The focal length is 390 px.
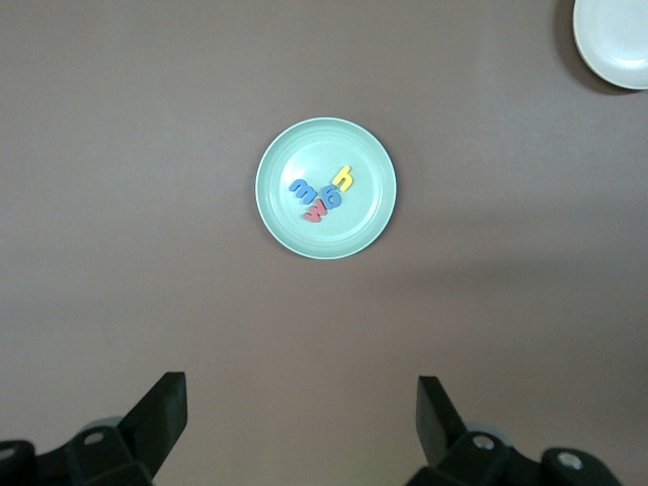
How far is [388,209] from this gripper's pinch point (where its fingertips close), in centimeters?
42.6

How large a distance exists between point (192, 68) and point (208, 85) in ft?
0.10

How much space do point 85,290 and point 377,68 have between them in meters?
0.56

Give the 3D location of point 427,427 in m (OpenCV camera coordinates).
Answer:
(0.035, 0.062, 0.134)

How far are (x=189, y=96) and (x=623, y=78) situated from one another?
60.3 centimetres

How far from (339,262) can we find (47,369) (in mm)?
510

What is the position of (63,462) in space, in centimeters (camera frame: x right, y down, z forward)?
(-6.8, 5.5, 10.0)

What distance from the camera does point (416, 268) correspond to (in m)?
0.60

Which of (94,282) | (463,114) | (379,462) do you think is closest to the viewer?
(463,114)

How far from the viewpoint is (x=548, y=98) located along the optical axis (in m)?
0.55

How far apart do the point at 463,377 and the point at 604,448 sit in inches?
10.53

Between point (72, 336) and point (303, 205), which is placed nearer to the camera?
point (303, 205)

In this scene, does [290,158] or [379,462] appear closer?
[290,158]

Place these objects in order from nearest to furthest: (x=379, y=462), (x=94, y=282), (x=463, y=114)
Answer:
(x=463, y=114), (x=94, y=282), (x=379, y=462)

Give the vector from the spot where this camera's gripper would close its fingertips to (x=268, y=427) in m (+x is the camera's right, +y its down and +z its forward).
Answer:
(-0.086, 0.236, 0.481)

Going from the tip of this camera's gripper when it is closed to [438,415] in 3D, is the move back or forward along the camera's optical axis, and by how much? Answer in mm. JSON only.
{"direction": "back", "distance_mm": 43}

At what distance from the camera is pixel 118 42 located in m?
0.55

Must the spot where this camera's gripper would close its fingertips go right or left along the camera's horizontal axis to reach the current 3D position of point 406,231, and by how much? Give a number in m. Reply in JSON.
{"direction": "right", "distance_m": 0.129}

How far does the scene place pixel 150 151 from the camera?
1.893 ft

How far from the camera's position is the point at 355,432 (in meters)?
0.64

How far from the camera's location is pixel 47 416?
2.131 feet

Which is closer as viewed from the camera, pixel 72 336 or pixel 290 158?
pixel 290 158

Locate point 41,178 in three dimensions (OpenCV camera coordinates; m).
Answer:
(-0.432, -0.103, 0.586)

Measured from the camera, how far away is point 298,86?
1.831 feet

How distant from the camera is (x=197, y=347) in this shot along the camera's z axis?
0.62 meters

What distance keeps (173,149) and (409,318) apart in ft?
1.44

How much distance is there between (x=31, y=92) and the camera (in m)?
0.57
